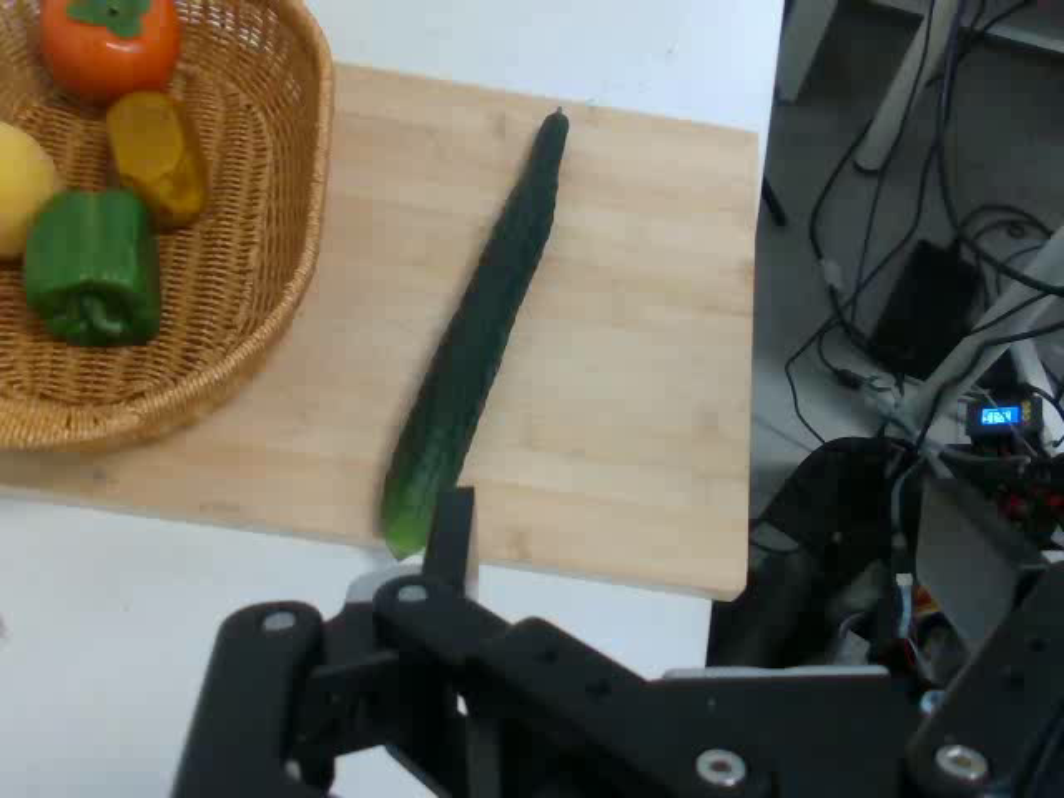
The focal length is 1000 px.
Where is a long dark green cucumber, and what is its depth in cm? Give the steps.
Position in the image: (477, 333)
Endpoints: (449, 321), (506, 343)
Size in the image = sqrt((506 - 449)^2 + (343 - 321)^2) = 61 px
Real size ≈ 3.8 cm
Depth = focal length * real size / size in the image = 1000 * 3.8 / 61 = 62.3 cm
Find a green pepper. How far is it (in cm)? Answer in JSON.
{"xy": [92, 265], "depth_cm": 55.2}
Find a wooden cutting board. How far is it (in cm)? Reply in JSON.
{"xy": [650, 418], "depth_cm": 62.8}
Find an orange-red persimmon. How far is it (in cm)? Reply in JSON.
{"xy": [110, 42], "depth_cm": 63.3}
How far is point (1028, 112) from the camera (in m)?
1.939
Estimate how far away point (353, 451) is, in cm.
59.3
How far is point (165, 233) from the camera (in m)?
0.641
